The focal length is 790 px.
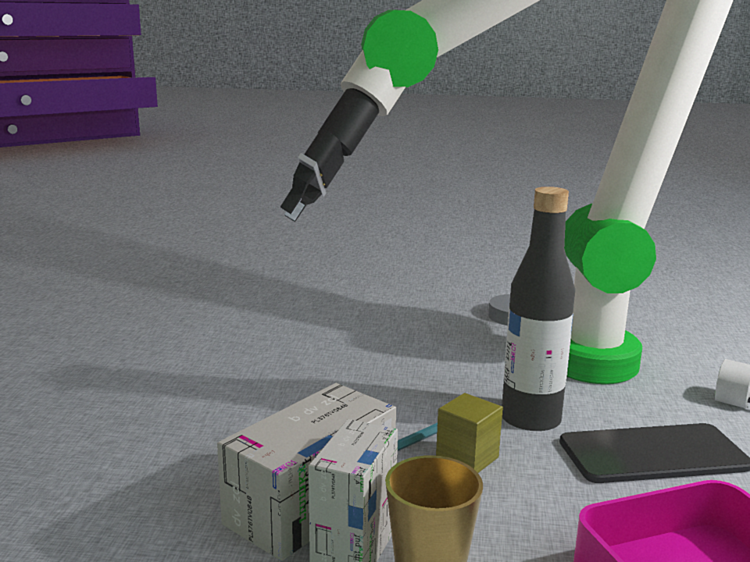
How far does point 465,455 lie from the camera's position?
2.265 ft

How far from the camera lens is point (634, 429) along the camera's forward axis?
2.482 ft

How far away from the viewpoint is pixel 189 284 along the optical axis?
1149 millimetres

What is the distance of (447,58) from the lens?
3595mm

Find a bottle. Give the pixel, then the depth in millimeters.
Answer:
(540, 321), 730 millimeters

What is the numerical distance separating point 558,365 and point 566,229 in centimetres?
19.9

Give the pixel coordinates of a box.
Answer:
(281, 464)

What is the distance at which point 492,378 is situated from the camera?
87.3 centimetres

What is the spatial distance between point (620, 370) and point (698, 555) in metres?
0.29

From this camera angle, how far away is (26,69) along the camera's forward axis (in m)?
2.15

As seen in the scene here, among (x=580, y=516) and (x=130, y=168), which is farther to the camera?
(x=130, y=168)

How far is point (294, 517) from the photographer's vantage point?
0.58 meters

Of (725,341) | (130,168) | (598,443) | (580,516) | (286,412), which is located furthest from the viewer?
(130,168)

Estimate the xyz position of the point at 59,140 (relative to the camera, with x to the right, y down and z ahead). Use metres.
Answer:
(-0.903, -0.404, 2.269)

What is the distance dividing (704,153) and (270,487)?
2.05 metres

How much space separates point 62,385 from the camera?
84.1 cm

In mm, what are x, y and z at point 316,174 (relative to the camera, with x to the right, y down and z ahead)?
(-60, -109, 811)

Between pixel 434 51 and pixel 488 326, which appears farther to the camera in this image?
pixel 488 326

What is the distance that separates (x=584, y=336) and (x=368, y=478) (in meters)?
0.42
